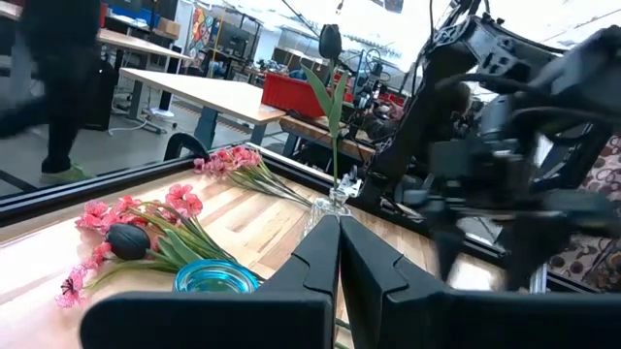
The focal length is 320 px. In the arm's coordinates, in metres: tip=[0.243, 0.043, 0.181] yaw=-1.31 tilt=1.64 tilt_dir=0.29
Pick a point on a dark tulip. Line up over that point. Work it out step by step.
Dark tulip: pixel (127, 240)
Where the gripper would land: below the image
Gap right in the image ≈ -0.167 m
Gap up in the image ≈ 0.205 m
Image right, in the arm's axes = (cos(yaw), sin(yaw)) = (cos(-1.31), sin(-1.31)) = (0.258, -0.966)
Image up, in the arm's axes = (-sin(yaw), cos(yaw)) = (0.966, 0.258)
Move = gap right * image right + gap up * image up = -0.167 * (0.258, -0.966) + 0.205 * (0.966, 0.258) = (0.155, 0.214) m
New position = tip + move = (0.243, 0.043) + (0.155, 0.214) = (0.398, 0.257) m
Length of the move = sqrt(0.155^2 + 0.214^2) = 0.264 m
Already lined up (within 0.02 m)? 0.264 >= 0.02, so no
